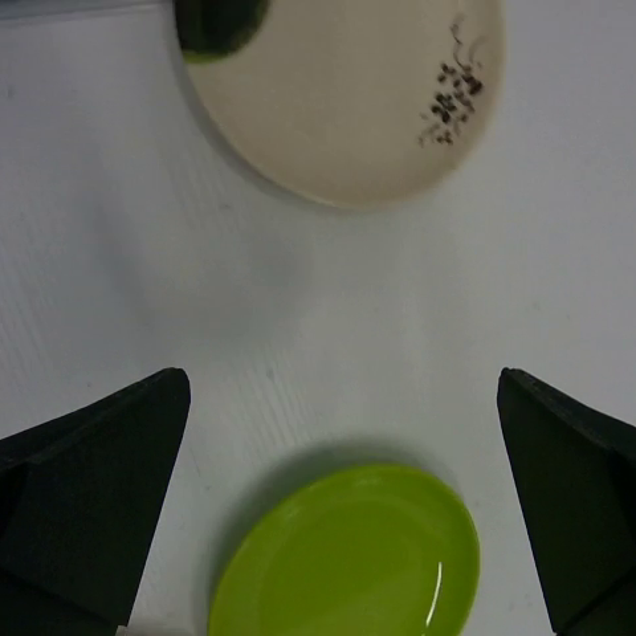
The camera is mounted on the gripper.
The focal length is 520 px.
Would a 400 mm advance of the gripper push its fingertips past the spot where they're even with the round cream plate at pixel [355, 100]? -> yes
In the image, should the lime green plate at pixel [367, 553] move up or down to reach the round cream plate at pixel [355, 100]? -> up
